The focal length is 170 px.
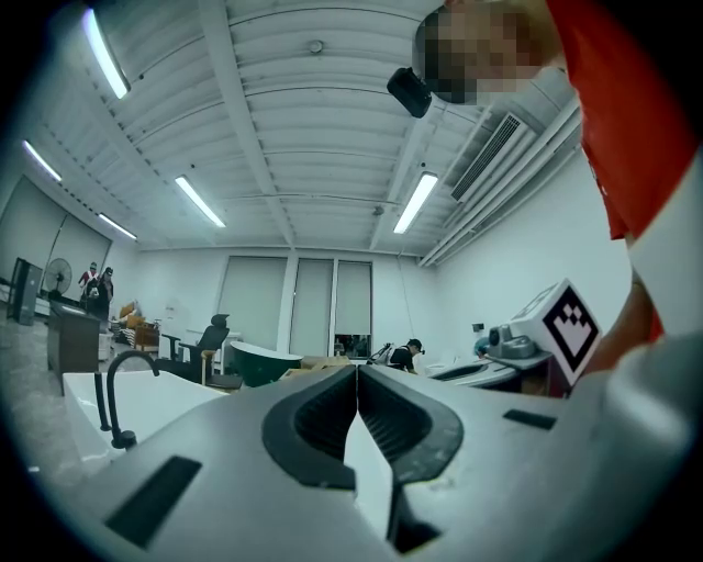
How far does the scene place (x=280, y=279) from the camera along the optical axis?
360.0cm

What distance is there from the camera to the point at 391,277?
3761 millimetres

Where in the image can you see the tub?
(78, 397)

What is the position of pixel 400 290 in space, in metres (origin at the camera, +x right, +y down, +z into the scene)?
(1.074, 0.208, 3.679)

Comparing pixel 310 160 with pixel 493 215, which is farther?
pixel 493 215

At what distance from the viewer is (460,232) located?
8.630ft

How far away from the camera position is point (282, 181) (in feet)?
7.03

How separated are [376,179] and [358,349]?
3.10 metres

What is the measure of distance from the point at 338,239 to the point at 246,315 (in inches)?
105.03

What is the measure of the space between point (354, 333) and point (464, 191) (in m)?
3.16

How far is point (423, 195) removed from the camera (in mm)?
1929

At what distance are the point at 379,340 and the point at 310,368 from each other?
1617 mm

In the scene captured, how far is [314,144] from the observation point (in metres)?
1.61

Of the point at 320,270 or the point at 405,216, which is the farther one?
the point at 320,270

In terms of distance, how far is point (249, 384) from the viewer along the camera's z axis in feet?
7.29

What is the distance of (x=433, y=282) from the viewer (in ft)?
12.52

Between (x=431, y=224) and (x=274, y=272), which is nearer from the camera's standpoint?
(x=431, y=224)

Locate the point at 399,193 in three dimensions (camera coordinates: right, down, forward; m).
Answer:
(0.695, -1.323, 2.278)
